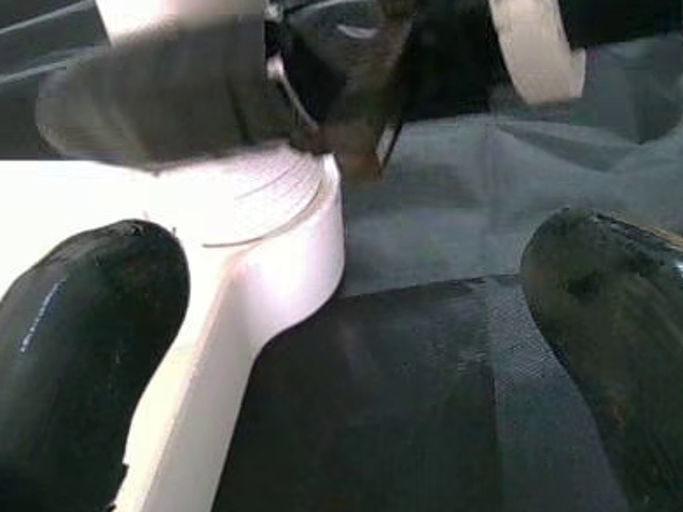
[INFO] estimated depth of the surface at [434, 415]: 25.0 centimeters
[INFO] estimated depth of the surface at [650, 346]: 7.4 centimeters
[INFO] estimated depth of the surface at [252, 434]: 25.3 centimeters
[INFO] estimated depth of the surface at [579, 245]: 9.0 centimeters
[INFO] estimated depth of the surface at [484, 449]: 24.0 centimeters
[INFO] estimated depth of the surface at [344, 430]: 25.0 centimeters
